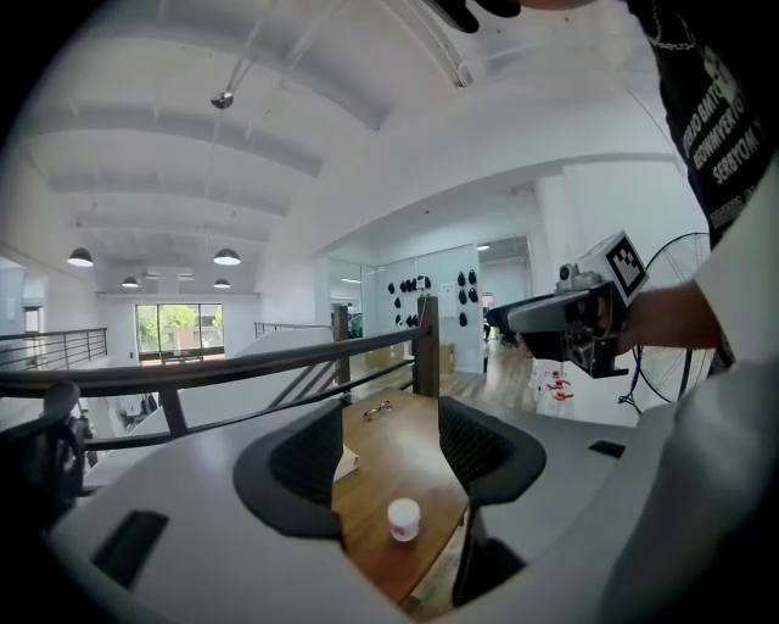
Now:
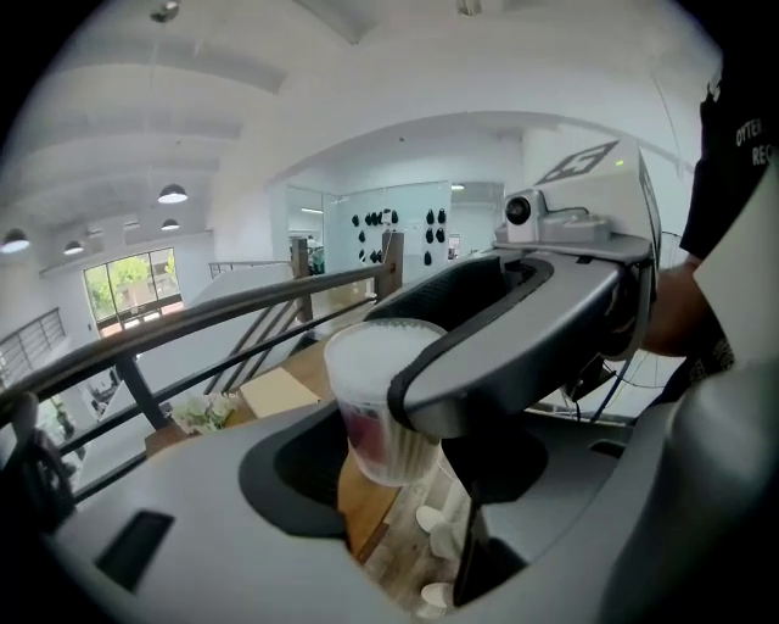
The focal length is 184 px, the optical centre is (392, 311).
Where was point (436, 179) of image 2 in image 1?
[462, 243]
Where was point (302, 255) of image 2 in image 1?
[342, 320]
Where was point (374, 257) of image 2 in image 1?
[410, 322]
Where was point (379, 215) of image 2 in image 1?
[413, 281]
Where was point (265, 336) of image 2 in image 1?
[304, 394]
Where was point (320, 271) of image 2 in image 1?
[358, 335]
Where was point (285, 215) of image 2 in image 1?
[327, 284]
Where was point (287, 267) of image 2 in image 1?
[328, 331]
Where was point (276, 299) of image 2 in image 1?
[316, 358]
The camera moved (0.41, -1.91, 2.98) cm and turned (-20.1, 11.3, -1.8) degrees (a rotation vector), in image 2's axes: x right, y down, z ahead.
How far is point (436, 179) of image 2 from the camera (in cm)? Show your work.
Same point in image 1: (462, 243)
Lens distortion: too large to triangulate
Depth ≈ 277.9 cm
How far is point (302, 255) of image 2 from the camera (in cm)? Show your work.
Same point in image 1: (342, 320)
Lens distortion: small
With the camera's turn undone = (342, 320) rotated by (20.1, -11.3, 1.8) degrees = (297, 249)
Shift in y = 249 - 255 = -6 px, too small to triangulate
Depth ≈ 212.0 cm
